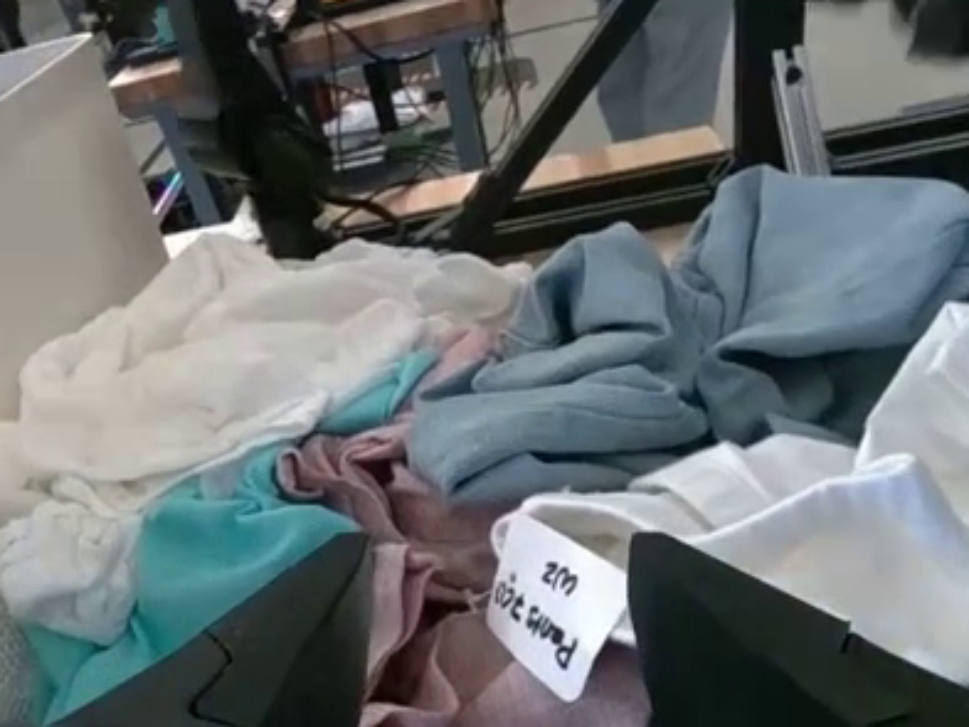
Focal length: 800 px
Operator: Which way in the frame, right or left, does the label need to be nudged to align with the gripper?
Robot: left
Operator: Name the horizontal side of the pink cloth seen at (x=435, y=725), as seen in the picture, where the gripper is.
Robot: right
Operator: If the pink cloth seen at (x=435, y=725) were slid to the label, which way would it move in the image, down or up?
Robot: up
